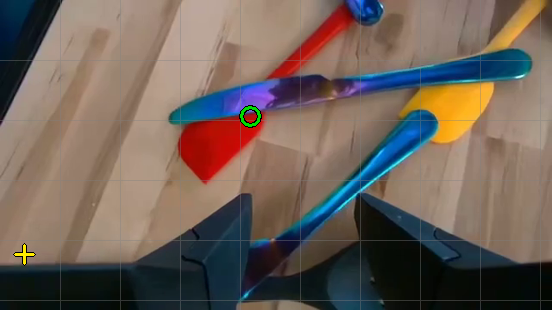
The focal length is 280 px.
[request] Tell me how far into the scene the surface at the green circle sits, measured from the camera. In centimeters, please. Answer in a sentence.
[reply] From where the picture was taken, the surface at the green circle is about 18.3cm away.
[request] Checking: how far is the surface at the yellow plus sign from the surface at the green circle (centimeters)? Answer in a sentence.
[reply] The distance of the surface at the yellow plus sign from the surface at the green circle is about 17.1cm.
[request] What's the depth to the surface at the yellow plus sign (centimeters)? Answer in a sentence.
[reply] Along the camera's viewing axis, the surface at the yellow plus sign is 18.0cm out.
